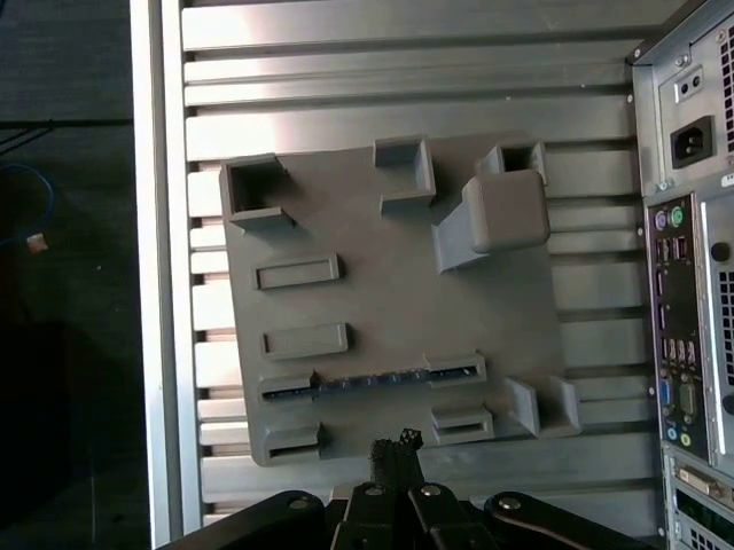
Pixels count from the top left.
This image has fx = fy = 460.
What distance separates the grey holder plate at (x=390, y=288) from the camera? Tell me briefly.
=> I'd say 30.7 cm.
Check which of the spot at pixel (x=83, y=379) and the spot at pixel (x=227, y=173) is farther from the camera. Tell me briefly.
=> The spot at pixel (x=83, y=379), it's more distant.
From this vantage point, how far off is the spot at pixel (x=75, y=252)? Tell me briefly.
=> Around 115.7 cm.
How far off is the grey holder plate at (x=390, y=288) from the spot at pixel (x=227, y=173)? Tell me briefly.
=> roughly 12.6 cm
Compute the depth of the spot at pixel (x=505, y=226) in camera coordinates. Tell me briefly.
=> I'd estimate 16.9 cm.
